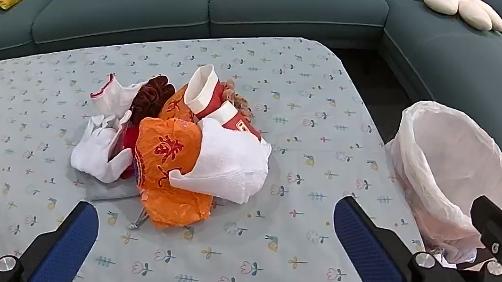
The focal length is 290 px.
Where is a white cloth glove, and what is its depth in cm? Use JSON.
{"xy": [90, 153], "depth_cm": 37.0}
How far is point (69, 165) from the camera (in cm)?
39.1
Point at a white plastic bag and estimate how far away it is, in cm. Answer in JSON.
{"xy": [444, 159], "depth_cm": 45.0}
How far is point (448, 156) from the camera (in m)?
0.439
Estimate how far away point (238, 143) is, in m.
0.321
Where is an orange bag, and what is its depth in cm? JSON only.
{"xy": [169, 144], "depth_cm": 32.5}
